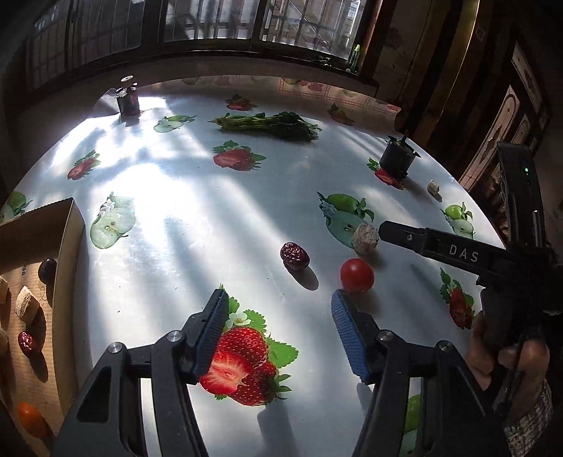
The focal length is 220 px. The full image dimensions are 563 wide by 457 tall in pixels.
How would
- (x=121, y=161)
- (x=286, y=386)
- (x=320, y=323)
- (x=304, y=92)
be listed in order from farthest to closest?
1. (x=304, y=92)
2. (x=121, y=161)
3. (x=320, y=323)
4. (x=286, y=386)

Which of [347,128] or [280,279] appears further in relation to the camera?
[347,128]

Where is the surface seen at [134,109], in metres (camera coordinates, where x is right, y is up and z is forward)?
(-0.364, 0.318, 0.376)

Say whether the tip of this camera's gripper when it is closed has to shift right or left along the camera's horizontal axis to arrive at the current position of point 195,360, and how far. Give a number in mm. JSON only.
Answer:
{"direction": "left", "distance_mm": 32}

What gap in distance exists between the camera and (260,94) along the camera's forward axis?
46.6 centimetres

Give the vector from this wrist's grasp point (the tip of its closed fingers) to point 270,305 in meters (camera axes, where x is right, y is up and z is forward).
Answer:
(-0.008, -0.020, 0.035)

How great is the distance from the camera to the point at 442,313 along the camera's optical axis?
0.184 m

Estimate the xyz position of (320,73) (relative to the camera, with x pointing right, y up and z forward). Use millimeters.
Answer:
(221, 896, 930)

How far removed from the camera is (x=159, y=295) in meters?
0.149

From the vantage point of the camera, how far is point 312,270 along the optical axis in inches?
7.61

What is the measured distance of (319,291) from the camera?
181mm

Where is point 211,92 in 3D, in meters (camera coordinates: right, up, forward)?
(-0.179, 0.373, 0.447)

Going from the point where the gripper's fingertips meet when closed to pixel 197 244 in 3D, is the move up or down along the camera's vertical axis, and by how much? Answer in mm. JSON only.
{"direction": "up", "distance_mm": 27}

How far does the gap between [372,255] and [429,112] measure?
1.297 m

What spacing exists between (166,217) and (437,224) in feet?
1.271

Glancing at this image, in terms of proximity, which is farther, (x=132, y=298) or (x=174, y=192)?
(x=174, y=192)

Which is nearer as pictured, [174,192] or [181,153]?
[174,192]

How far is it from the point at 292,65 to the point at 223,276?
3.881 ft

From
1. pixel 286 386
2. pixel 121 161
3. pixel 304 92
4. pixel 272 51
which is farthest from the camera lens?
pixel 272 51

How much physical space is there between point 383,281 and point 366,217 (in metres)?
0.091

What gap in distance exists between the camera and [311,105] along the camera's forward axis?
49.4 cm

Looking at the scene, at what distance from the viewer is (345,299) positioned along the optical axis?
0.109 metres

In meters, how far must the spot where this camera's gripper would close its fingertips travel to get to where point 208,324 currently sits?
0.053

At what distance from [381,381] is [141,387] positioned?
0.495ft

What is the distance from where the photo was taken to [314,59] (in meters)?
0.926

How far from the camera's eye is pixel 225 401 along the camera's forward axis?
0.112m

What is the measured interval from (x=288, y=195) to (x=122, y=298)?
207 millimetres
